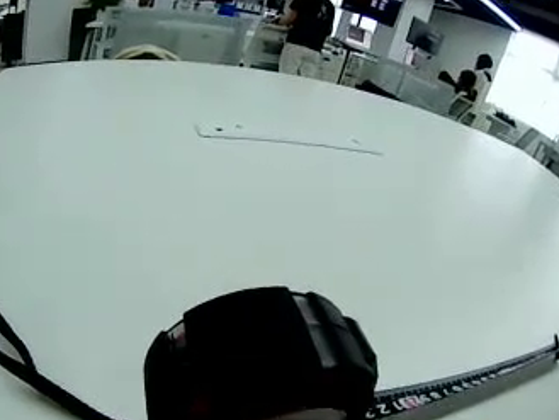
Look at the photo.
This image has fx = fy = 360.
Work out how much farther the spot at (x=388, y=220) lies from the camera than the case at (x=257, y=391) does.
27.9 centimeters

Depth reading at the spot at (x=520, y=28)?
479.0 centimeters

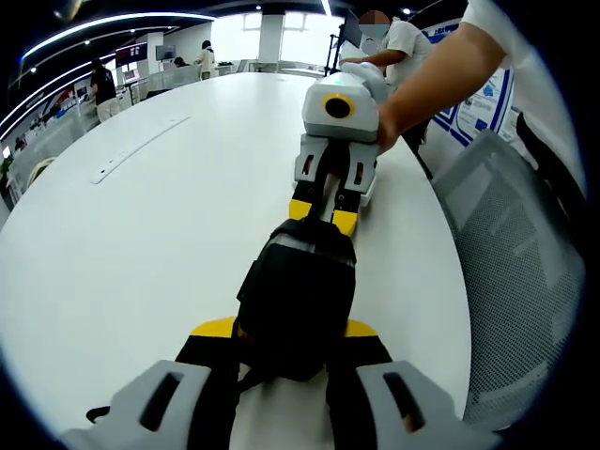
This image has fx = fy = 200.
Work out how much farther the spot at (x=435, y=160) lies from the camera than the spot at (x=375, y=271) does.
151.3 centimeters

Depth reading at the spot at (x=229, y=159)?
26.9 centimeters

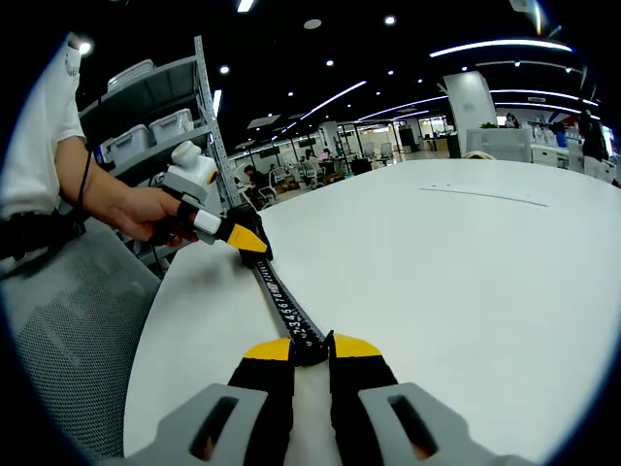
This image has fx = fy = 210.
Depth reading at the spot at (x=273, y=282)?
20.6 centimeters

